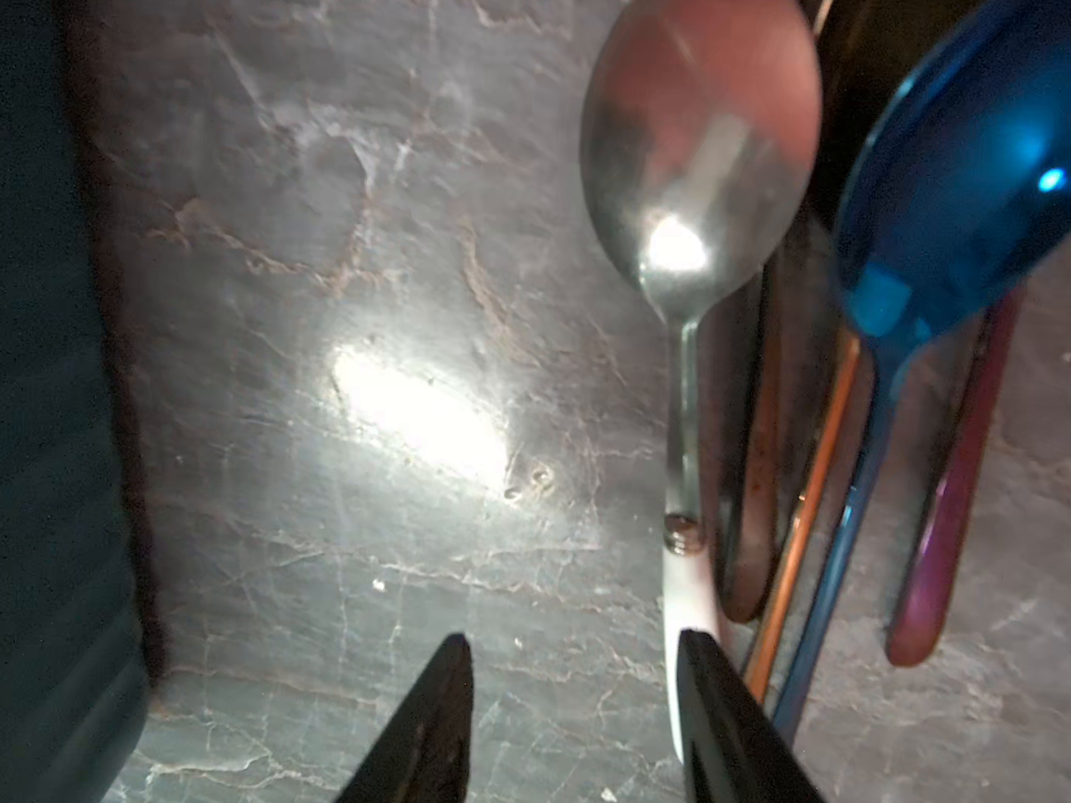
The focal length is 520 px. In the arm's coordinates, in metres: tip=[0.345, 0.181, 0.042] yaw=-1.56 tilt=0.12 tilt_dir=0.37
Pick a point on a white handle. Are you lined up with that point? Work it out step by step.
White handle: at (690, 597)
Going straight down, the gripper lands at: (582, 549)
Offset right in the picture ~ 0.023 m
Offset up in the picture ~ 0.002 m
Picture right, in the arm's axes = (cos(yaw), sin(yaw)) = (cos(-1.56), sin(-1.56)) = (0.011, -1.000)
Picture up, in the arm's axes = (-sin(yaw), cos(yaw)) = (1.000, 0.011)
Move = offset right * picture right + offset up * picture up = 0.023 * (0.011, -1.000) + 0.002 * (1.000, 0.011) = (0.002, -0.023) m
New position = tip + move = (0.345, 0.181) + (0.002, -0.023) = (0.347, 0.158) m
Length of the move = sqrt(0.002**2 + (-0.023)**2) = 0.023 m
Lined up (within 0.02 m)? 0.023 >= 0.02, so no
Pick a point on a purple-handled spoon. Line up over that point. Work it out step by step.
Purple-handled spoon: at (949, 494)
Going straight down, the gripper lands at: (582, 549)
Offset right in the picture ~ 0.079 m
Offset up in the picture ~ 0.018 m
Picture right, in the arm's axes = (cos(yaw), sin(yaw)) = (cos(-1.56), sin(-1.56)) = (0.011, -1.000)
Picture up, in the arm's axes = (-sin(yaw), cos(yaw)) = (1.000, 0.011)
Move = offset right * picture right + offset up * picture up = 0.079 * (0.011, -1.000) + 0.018 * (1.000, 0.011) = (0.019, -0.079) m
New position = tip + move = (0.345, 0.181) + (0.019, -0.079) = (0.364, 0.102) m
Length of the move = sqrt(0.019**2 + (-0.079)**2) = 0.081 m
Lined up before the move (within 0.02 m)? 0.081 >= 0.02, so no
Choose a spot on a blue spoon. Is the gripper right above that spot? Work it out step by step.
Blue spoon: at (1005, 133)
Going straight down, the gripper lands at: (582, 549)
Offset right in the picture ~ 0.054 m
Offset up in the picture ~ 0.084 m
Picture right, in the arm's axes = (cos(yaw), sin(yaw)) = (cos(-1.56), sin(-1.56)) = (0.011, -1.000)
Picture up, in the arm's axes = (-sin(yaw), cos(yaw)) = (1.000, 0.011)
Move = offset right * picture right + offset up * picture up = 0.054 * (0.011, -1.000) + 0.084 * (1.000, 0.011) = (0.085, -0.053) m
New position = tip + move = (0.345, 0.181) + (0.085, -0.053) = (0.430, 0.128) m
Length of the move = sqrt(0.085**2 + (-0.053)**2) = 0.100 m
Lined up (within 0.02 m)? 0.100 >= 0.02, so no
